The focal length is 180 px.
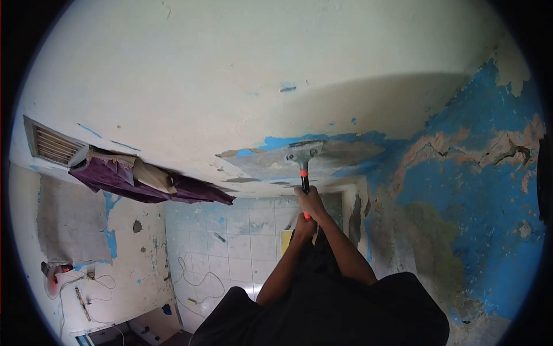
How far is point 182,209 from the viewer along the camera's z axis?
2.207 metres

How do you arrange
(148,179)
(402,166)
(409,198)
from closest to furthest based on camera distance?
1. (409,198)
2. (402,166)
3. (148,179)

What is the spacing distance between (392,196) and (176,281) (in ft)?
9.426

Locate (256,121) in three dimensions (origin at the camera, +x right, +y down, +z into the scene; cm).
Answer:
(-4.6, -11.1, 32.4)

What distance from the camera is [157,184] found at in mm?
559

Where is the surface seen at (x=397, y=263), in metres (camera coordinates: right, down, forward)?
(0.400, 0.285, 0.458)

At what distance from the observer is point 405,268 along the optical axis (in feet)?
1.304

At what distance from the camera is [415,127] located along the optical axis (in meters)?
0.319

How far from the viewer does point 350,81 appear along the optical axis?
22.2 cm

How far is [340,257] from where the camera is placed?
0.421 metres

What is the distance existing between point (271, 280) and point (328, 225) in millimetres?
227

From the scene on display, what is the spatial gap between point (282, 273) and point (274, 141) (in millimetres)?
365

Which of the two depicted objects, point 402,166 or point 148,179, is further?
point 148,179

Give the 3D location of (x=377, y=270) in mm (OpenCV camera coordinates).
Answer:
(442, 415, 649)

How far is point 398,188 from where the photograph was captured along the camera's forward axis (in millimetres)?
492

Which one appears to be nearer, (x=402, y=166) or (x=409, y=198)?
(x=409, y=198)

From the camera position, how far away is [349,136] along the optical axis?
40.3 cm

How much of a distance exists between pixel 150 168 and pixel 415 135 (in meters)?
0.871

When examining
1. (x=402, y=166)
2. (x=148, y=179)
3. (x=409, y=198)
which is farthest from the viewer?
(x=148, y=179)

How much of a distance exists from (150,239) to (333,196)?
2.448m

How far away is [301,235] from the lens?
51.6cm

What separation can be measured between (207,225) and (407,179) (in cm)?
216.0
